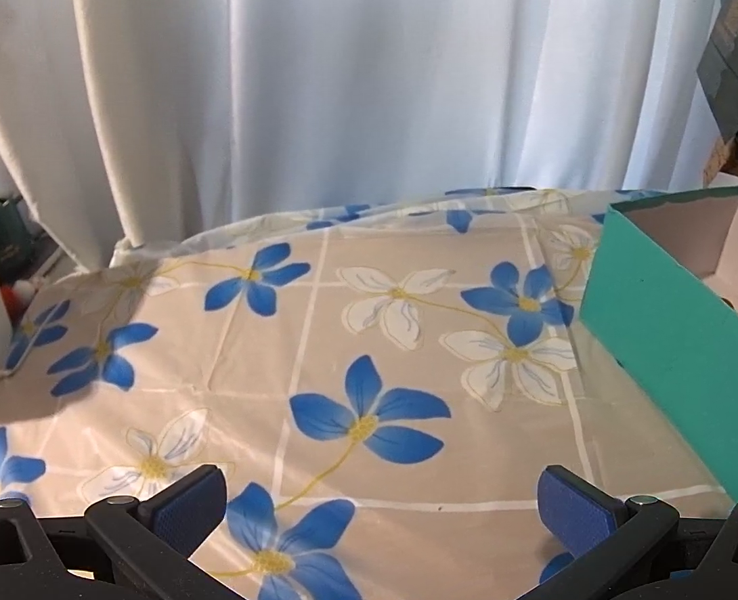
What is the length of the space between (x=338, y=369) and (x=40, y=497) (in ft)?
0.81

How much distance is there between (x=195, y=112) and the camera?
19.75 inches

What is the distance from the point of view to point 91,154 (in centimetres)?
49.6

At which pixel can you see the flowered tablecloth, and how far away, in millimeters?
(311, 341), 402 millimeters

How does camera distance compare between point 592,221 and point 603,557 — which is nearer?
point 603,557

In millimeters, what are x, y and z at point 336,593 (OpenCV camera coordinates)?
(-18, 158, 241)

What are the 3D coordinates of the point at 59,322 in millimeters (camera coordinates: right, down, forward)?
(-309, 16, 439)

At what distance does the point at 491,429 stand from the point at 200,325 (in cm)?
25.6

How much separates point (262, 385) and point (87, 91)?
13.28 inches

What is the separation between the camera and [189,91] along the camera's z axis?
1.586 ft

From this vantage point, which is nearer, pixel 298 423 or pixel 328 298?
pixel 298 423

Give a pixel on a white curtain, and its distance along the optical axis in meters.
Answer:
(277, 70), 0.479 meters

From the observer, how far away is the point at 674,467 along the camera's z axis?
286 mm

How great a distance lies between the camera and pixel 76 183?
50.8cm

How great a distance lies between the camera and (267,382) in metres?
0.37

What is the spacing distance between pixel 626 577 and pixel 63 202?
0.60m

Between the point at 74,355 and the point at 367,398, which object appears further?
the point at 74,355

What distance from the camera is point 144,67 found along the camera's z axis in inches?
17.30

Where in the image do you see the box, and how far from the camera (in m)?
[711,375], 0.272 m

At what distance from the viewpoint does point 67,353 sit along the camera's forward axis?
1.321 feet
